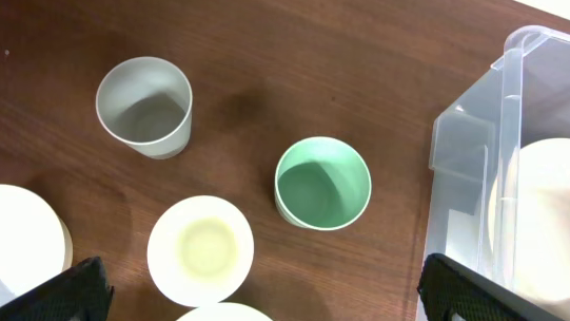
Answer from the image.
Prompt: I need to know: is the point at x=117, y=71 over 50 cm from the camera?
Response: No

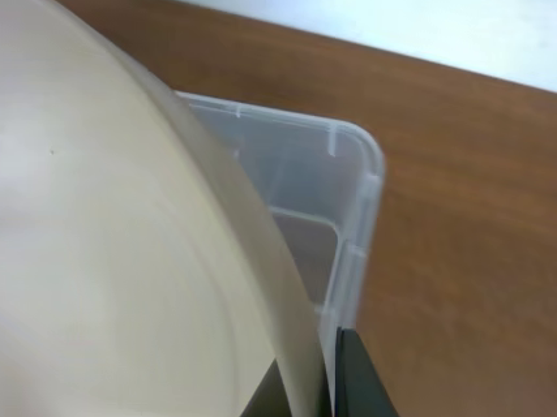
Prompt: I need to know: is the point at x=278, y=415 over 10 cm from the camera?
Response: No

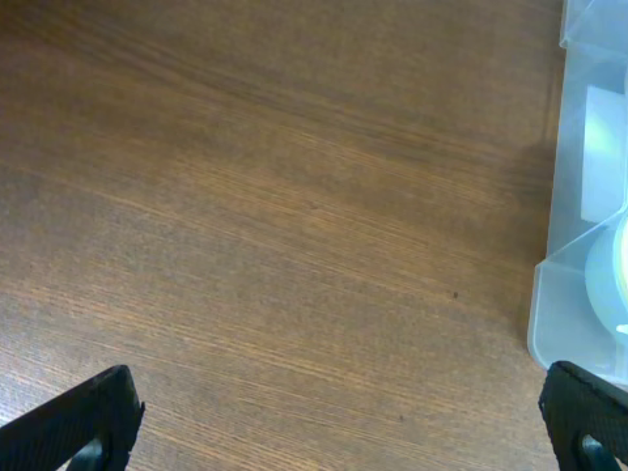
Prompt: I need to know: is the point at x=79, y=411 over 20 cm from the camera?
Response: No

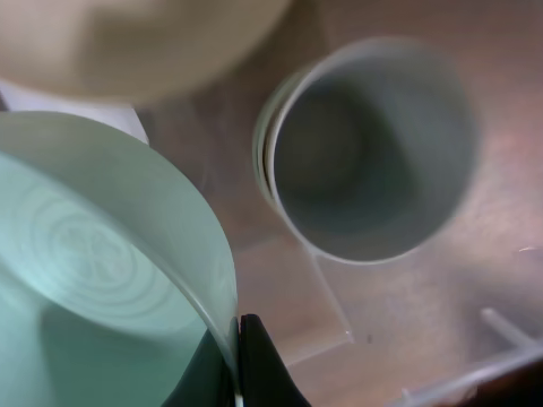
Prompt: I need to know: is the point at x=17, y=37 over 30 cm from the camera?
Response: No

